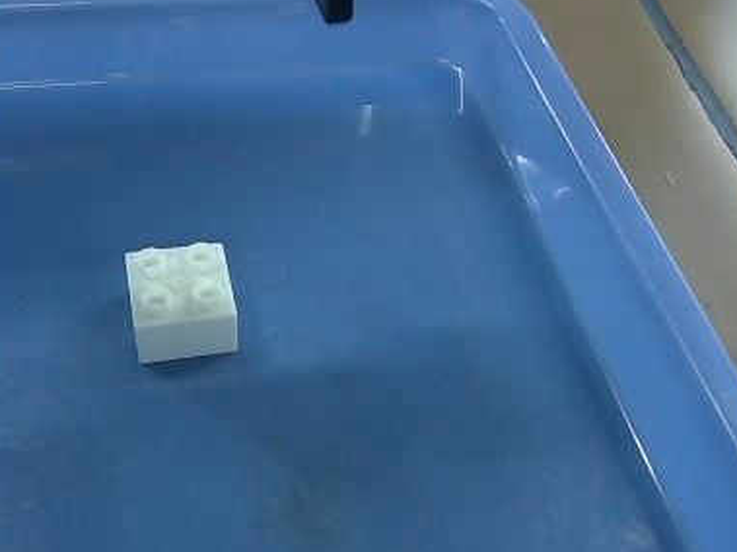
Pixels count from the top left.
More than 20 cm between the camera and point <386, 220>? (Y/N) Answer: Y
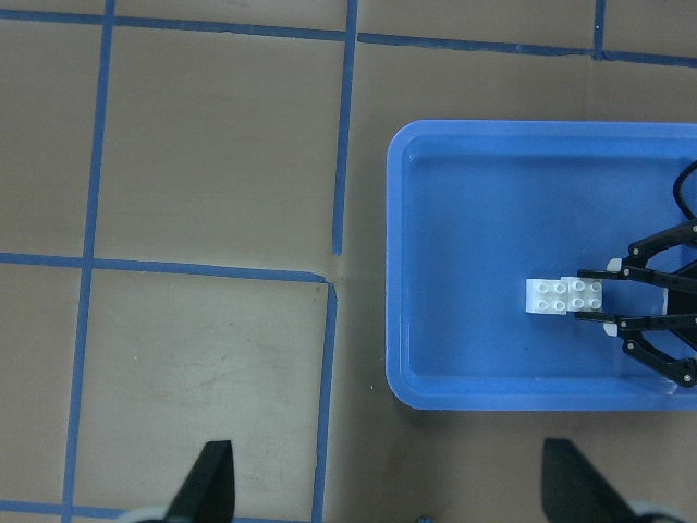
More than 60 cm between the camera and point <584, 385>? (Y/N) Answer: N
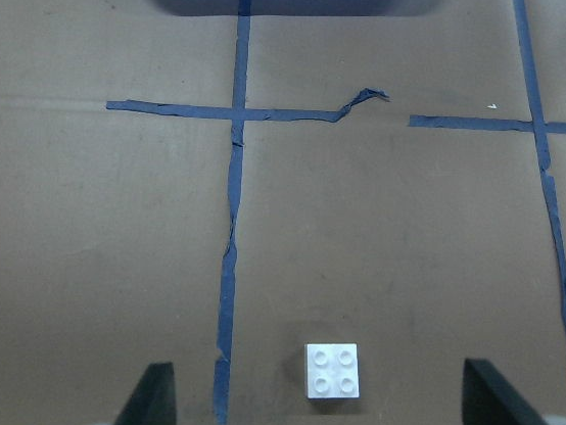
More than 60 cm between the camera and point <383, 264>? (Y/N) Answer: N
